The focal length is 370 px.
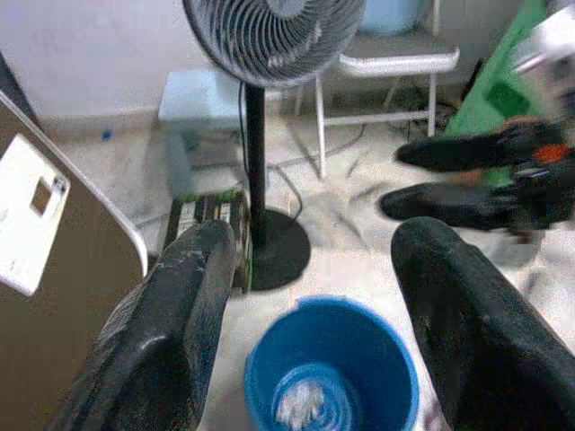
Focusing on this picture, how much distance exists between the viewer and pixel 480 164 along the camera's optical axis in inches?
9.68

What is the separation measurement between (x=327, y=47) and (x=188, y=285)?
0.558 m

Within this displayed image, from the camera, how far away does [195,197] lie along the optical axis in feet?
3.061

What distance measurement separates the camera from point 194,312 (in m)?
0.063

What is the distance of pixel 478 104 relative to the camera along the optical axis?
3.664 feet

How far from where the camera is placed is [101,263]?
279mm

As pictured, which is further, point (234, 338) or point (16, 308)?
point (234, 338)

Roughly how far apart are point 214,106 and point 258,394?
2.422 feet

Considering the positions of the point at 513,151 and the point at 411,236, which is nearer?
the point at 411,236

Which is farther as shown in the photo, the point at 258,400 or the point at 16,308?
the point at 258,400

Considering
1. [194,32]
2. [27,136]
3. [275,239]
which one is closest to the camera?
[27,136]

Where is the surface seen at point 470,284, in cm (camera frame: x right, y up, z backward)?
(3.3, -1.3, -6.6)

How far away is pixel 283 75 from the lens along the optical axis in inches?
21.57

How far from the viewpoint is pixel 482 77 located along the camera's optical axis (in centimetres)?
110.6

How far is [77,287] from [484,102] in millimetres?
1186

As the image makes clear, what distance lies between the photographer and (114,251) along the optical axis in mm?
306

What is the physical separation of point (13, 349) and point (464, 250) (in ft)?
0.709

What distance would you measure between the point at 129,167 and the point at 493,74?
3.859ft

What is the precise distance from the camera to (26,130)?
24.6 cm

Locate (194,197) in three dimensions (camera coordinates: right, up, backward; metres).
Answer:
(-0.245, 0.045, -0.935)

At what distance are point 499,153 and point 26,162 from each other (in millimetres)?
305

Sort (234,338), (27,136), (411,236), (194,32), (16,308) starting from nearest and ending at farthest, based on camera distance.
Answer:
(411,236), (16,308), (27,136), (194,32), (234,338)

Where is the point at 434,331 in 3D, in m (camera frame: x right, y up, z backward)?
(0.031, -0.025, -0.077)
